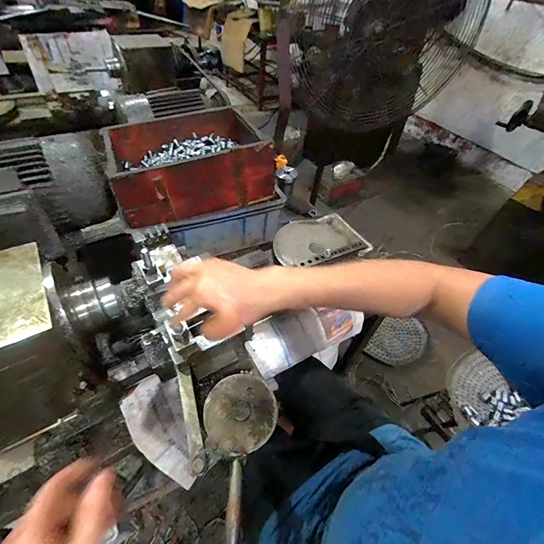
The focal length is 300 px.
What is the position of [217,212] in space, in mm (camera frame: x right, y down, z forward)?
(-131, -143, 724)

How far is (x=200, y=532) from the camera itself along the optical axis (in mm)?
997

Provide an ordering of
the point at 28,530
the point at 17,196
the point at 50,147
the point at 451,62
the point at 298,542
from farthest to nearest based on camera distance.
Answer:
1. the point at 451,62
2. the point at 50,147
3. the point at 17,196
4. the point at 298,542
5. the point at 28,530

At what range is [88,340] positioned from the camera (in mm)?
402

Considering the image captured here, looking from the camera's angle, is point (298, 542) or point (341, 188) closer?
point (298, 542)

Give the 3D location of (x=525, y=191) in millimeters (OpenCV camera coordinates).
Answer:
(1272, -403, 1514)

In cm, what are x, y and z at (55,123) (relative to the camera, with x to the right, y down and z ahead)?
(-75.9, -52.0, 105.6)

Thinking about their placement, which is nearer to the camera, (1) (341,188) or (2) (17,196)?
(2) (17,196)

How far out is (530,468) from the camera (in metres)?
0.195

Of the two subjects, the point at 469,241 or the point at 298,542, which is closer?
the point at 298,542

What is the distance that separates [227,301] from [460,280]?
26.1 centimetres

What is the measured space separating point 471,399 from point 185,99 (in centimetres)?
112.4

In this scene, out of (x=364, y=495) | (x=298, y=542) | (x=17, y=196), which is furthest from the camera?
(x=17, y=196)

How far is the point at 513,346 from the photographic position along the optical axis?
0.278m

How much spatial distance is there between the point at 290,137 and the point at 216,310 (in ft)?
8.499

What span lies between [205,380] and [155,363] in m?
0.092

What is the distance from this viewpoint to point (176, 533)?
985mm

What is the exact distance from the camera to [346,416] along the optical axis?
605 millimetres

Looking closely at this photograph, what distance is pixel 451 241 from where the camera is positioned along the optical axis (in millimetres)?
1987

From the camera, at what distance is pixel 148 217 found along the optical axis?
663 millimetres

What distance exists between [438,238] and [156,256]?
1.924 meters

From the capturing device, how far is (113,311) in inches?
16.93

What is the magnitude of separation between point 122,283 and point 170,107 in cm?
63.8
